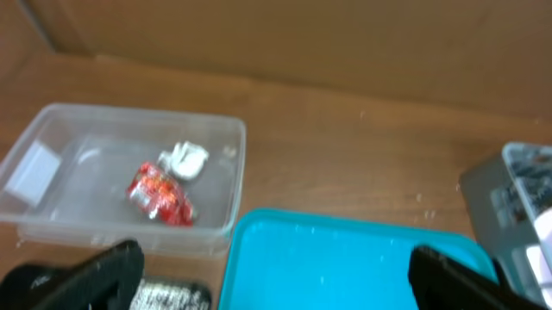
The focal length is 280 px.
I need the approach-axis distance from the fingertips to the red wrapper.
The red wrapper: 12.1 inches.

Is the target, the red wrapper, left or right of where the fingers are?
It's left for the red wrapper.

